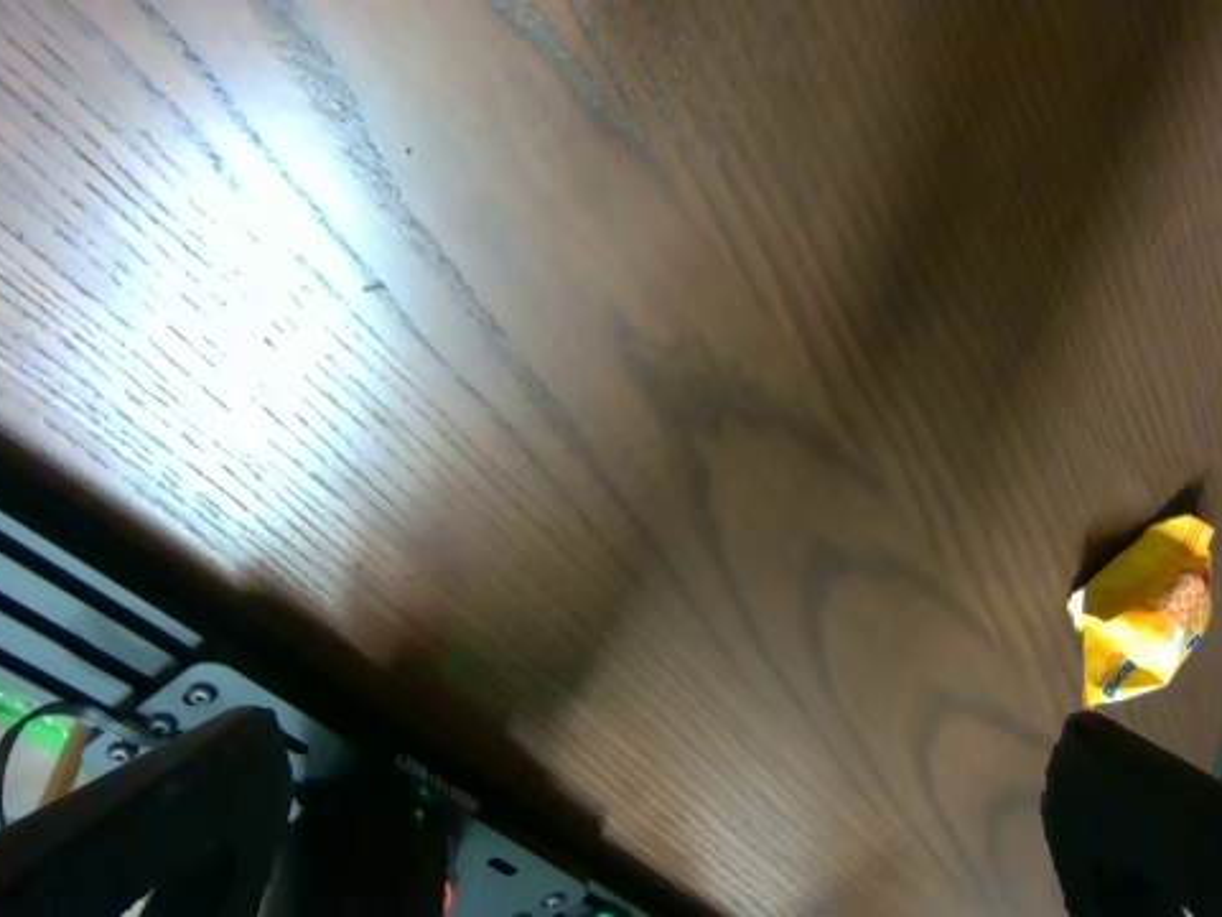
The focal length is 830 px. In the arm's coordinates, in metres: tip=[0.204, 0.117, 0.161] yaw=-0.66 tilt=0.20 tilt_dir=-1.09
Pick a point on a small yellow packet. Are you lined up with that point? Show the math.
Small yellow packet: at (1144, 607)
Going straight down, the gripper lands at: (552, 273)
Gap right in the image ≈ 0.213 m
Gap up in the image ≈ -0.127 m
Image right, in the arm's axes = (cos(yaw), sin(yaw)) = (cos(-0.66), sin(-0.66)) = (0.790, -0.613)
Image up, in the arm's axes = (-sin(yaw), cos(yaw)) = (0.613, 0.790)
Move = gap right · image right + gap up · image up = 0.213 · (0.790, -0.613) + (-0.127) · (0.613, 0.790) = (0.090, -0.231) m
Goal = tip + move = (0.204, 0.117) + (0.090, -0.231) = (0.294, -0.114) m
Length of the move = √(0.090² + (-0.231)²) = 0.248 m
Lined up (within 0.02 m)? 0.248 ≥ 0.02, so no
